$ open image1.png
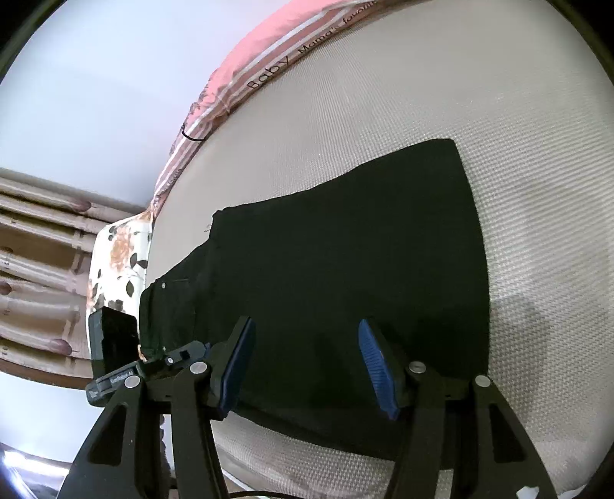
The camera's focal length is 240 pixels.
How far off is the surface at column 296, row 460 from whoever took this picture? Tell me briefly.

Close to 15.0 cm.

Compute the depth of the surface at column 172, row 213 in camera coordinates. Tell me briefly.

Roughly 52.4 cm from the viewpoint.

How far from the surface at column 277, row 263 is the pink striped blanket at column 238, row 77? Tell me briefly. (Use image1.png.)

Just about 34.0 cm.

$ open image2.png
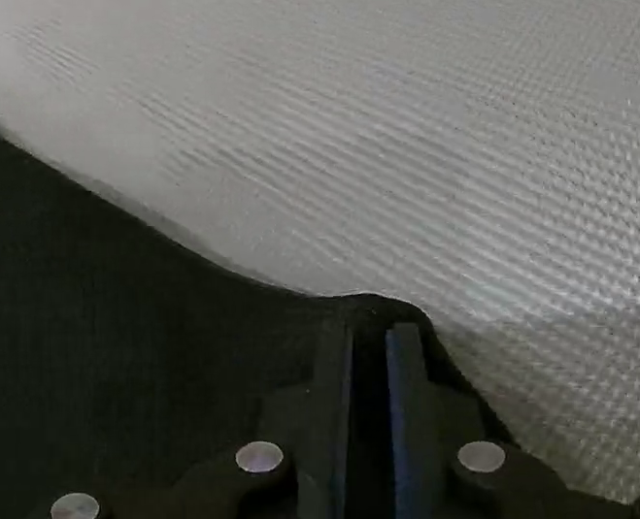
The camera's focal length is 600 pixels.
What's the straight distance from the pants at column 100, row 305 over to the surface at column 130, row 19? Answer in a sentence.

They're about 14.6 cm apart.

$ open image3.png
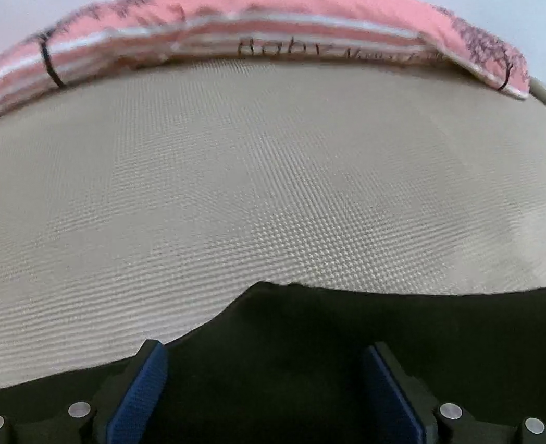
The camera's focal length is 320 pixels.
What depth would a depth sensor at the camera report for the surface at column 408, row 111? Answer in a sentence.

Its depth is about 27.8 cm.

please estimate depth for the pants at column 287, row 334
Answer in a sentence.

I'd say 12.7 cm.

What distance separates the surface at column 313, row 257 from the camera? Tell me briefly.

Looks like 16.9 cm.

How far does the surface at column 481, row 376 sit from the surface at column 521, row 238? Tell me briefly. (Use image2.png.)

Just about 3.4 cm.

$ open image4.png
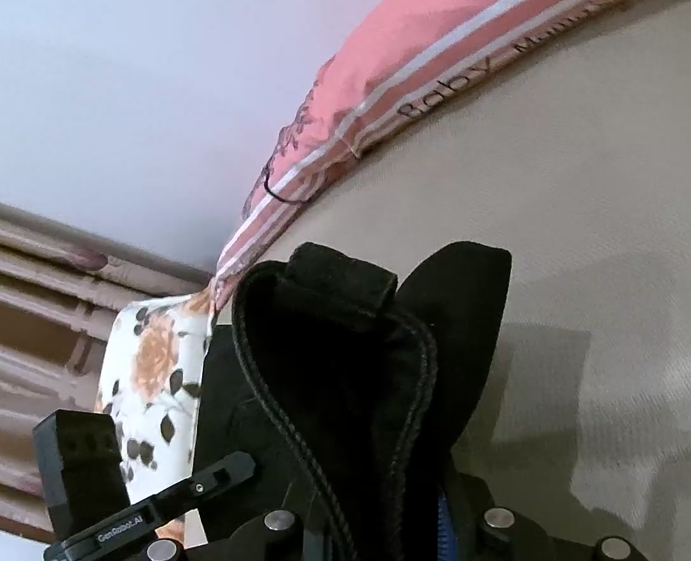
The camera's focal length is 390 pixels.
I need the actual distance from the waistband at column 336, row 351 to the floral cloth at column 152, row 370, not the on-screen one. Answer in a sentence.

That's roughly 76.8 cm.

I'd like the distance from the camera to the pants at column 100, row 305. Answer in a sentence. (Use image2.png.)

The depth is 15.1 cm.

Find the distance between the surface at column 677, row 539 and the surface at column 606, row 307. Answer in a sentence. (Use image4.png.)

The distance is about 10.0 cm.

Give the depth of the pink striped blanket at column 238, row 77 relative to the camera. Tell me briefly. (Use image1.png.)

30.2 cm or so.

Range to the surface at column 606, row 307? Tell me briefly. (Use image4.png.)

Somewhere near 14.0 cm.

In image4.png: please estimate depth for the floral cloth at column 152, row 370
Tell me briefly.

Somewhere near 73.9 cm.

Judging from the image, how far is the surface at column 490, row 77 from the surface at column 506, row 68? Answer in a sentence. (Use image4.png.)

That's roughly 1.7 cm.

